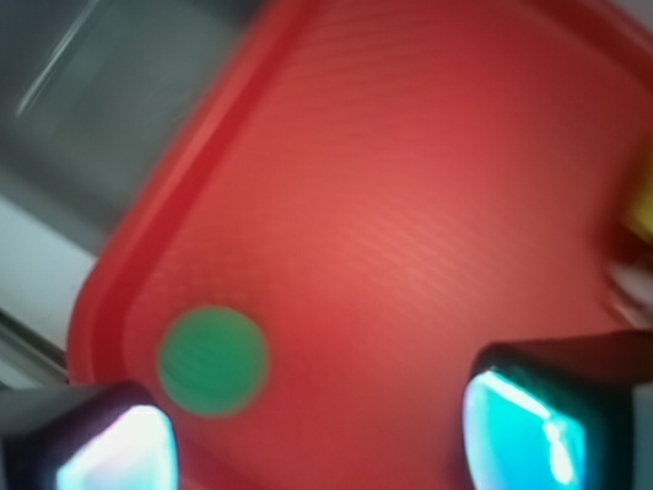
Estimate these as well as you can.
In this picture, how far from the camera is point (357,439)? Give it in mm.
about 173 mm
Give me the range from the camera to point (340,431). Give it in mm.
about 173 mm
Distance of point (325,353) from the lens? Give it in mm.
about 178 mm
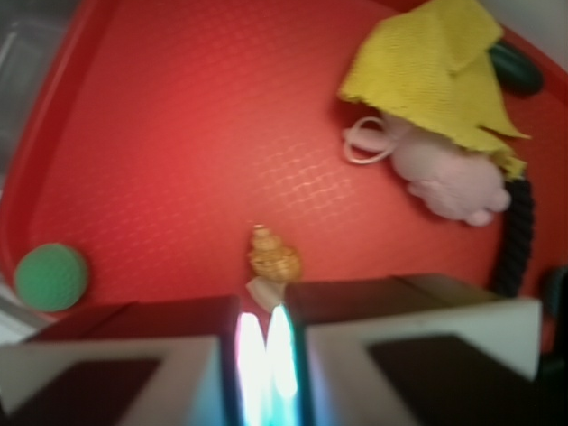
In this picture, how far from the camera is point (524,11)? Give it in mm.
about 202 mm
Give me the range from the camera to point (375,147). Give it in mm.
about 188 mm
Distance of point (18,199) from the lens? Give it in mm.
about 177 mm
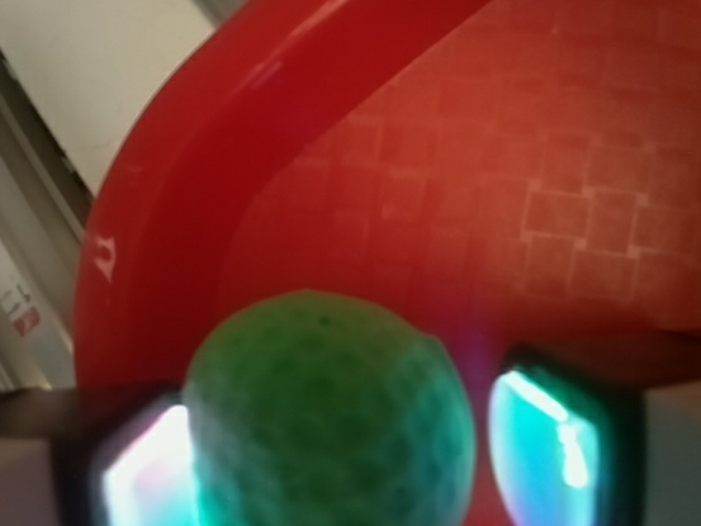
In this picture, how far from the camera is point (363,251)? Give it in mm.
about 74 mm
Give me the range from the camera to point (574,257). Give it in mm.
about 69 mm
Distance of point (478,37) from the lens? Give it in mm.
about 70 mm
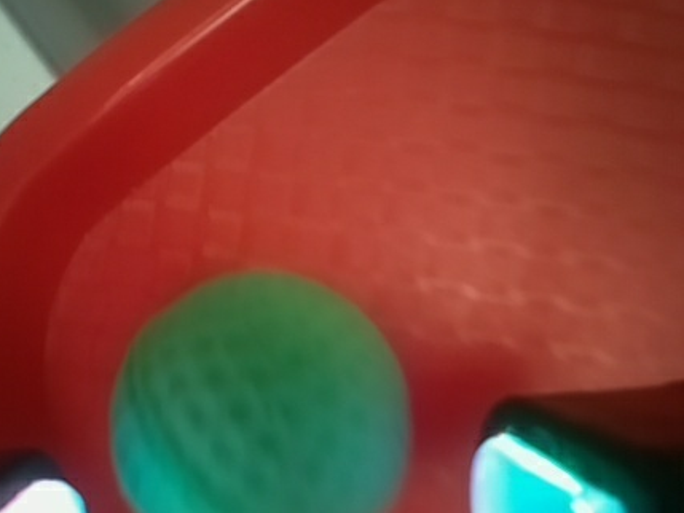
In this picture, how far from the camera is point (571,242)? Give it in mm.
about 102 mm
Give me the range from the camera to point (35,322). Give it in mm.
about 92 mm
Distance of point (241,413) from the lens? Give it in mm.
about 87 mm
